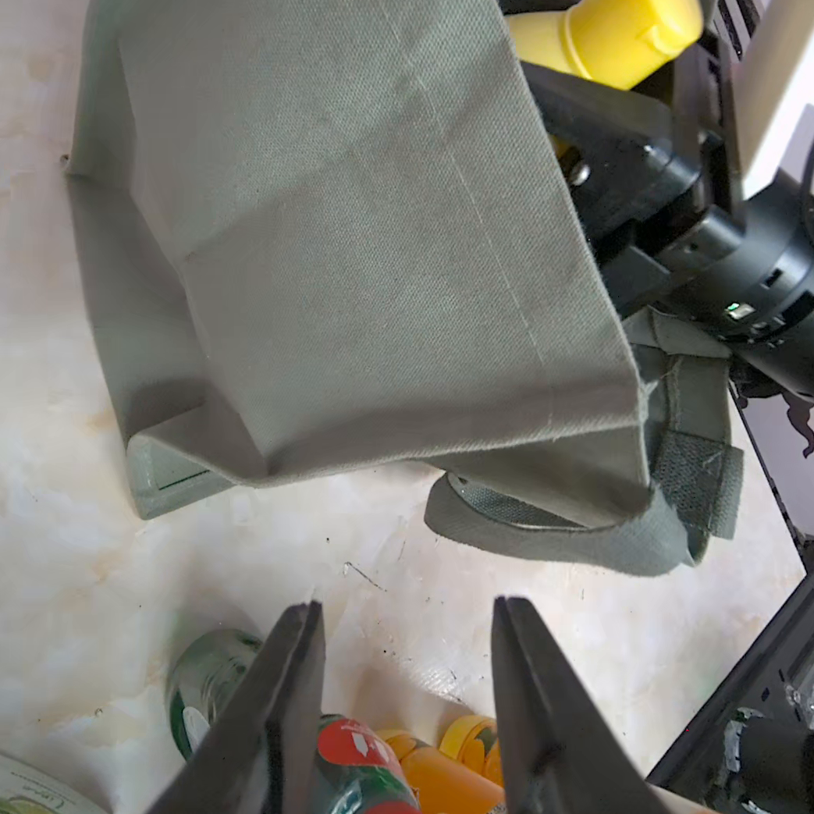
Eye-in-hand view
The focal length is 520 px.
The approach-axis offset between the TCP and the small yellow-capped plastic bottle seen at x=613, y=18 is 10cm.
In the left-right direction, the small yellow-capped plastic bottle seen at x=613, y=18 is displaced from the claw by 6cm right.
